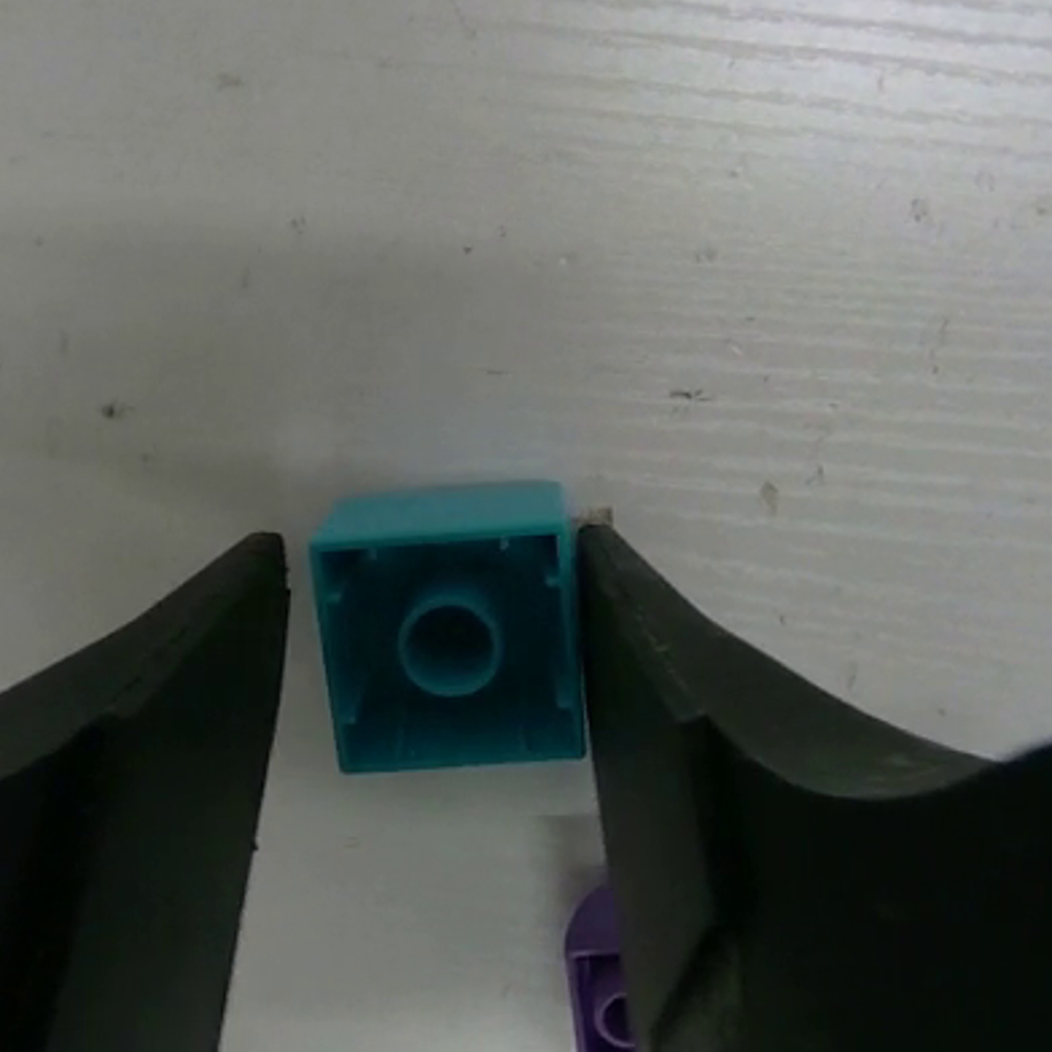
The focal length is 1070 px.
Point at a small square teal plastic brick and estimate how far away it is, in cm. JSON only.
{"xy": [442, 582], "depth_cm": 13.6}
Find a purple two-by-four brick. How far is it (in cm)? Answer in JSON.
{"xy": [590, 943], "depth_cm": 14.3}
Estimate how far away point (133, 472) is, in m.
0.152
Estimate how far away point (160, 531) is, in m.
0.154
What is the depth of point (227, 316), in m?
0.147
